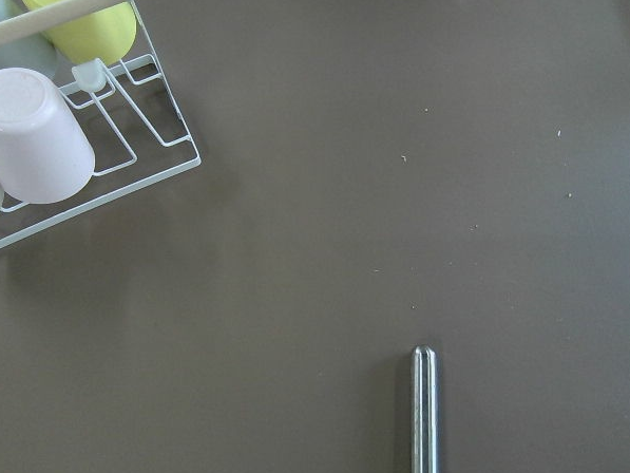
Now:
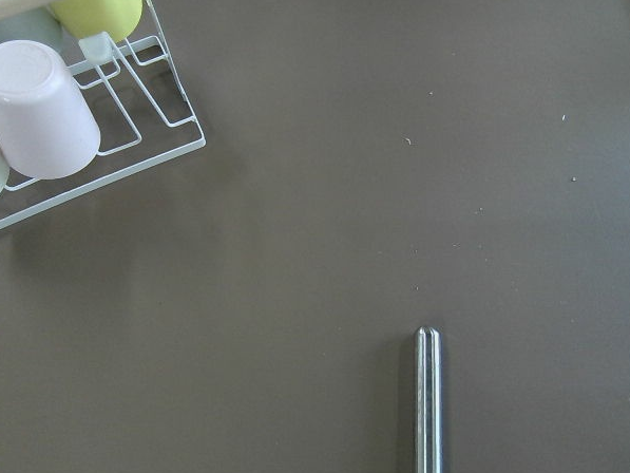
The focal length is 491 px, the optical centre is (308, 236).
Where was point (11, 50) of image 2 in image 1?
[3, 78]
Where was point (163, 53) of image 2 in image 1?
[157, 72]
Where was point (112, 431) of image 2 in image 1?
[108, 454]
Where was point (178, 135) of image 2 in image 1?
[173, 154]
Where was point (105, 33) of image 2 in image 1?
[97, 59]
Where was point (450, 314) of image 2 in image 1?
[446, 332]
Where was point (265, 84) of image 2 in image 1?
[260, 102]
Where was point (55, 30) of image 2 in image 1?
[49, 52]
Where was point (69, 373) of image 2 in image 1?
[65, 395]
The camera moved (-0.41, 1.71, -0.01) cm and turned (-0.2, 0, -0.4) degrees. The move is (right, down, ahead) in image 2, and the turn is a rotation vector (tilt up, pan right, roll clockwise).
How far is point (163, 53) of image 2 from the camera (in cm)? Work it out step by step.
In image 1: (157, 72)
Lens distortion: small
Corrected for the turn = (157, 72) rotated by (0.2, 0, 0.4) degrees = (158, 69)
Disparity in y = 69 - 53 = 16 px
Pixels from centre = 69 - 236 = -167 px
Depth = (focal length * move down - pixels from centre * move ahead) / disparity = (491 * 1.71 - (-167) * (-0.01)) / 16 = (839.61 - 1.67) / 16 = 837.94 / 16 = 52.4 cm
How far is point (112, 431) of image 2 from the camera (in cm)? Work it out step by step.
In image 1: (108, 454)
Lens distortion: small
Corrected for the turn = (108, 454) rotated by (0.2, 0, 0.4) degrees = (107, 451)
Disparity in y = 451 - 431 = 20 px
Pixels from centre = 451 - 236 = 215 px
Depth = (focal length * move down - pixels from centre * move ahead) / disparity = (491 * 1.71 - 215 * (-0.01)) / 20 = (839.61 - (-2.15)) / 20 = 841.76 / 20 = 42.1 cm
